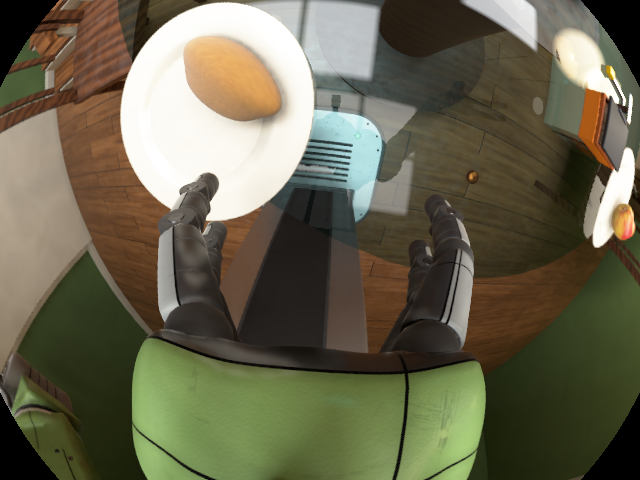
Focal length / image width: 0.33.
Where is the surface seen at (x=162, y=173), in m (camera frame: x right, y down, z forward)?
(-0.202, -0.085, 0.213)

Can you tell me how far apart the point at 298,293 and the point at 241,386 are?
35.6 centimetres

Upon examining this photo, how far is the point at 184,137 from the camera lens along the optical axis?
195mm

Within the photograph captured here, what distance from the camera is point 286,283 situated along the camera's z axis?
0.389 metres

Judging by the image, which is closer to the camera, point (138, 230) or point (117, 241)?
point (138, 230)

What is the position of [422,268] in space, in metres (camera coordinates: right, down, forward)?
(0.062, 0.017, 0.118)

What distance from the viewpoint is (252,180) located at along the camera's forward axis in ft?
0.707

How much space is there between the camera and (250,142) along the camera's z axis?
200mm

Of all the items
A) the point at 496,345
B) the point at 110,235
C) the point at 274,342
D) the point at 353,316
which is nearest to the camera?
the point at 274,342

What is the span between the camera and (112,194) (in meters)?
1.088

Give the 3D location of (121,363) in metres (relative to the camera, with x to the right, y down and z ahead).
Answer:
(-2.987, 1.858, 1.814)

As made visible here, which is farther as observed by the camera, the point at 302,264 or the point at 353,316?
the point at 302,264

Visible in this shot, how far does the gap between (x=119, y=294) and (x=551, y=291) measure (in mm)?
5564

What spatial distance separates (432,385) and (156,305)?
2.873 meters

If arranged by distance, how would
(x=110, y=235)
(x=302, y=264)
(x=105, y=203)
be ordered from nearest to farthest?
1. (x=302, y=264)
2. (x=105, y=203)
3. (x=110, y=235)

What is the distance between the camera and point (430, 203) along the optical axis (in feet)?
0.385

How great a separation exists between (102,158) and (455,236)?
1962 millimetres

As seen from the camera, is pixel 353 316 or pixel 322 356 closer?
pixel 322 356

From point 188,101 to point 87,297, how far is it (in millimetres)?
3098

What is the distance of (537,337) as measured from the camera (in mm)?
2178

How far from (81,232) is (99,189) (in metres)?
0.833

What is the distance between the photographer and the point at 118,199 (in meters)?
1.114

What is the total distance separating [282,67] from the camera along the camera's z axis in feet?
0.477
